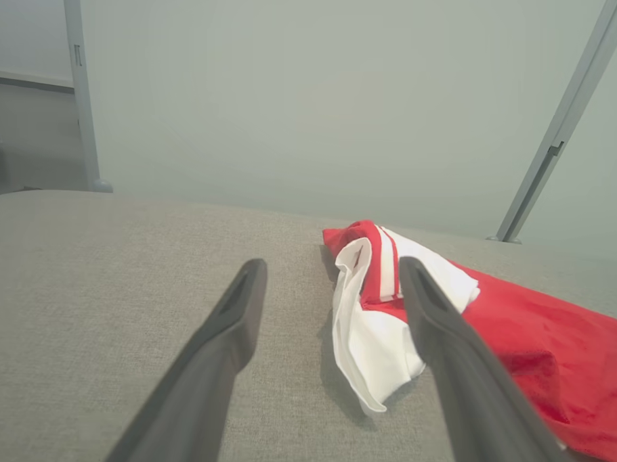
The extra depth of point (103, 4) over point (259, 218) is 15.9 cm.
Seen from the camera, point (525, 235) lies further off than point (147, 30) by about 20.7 cm.
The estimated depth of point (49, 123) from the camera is 181.7 cm.
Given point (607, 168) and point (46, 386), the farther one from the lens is point (607, 168).
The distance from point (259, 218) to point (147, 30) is 44.5 cm.
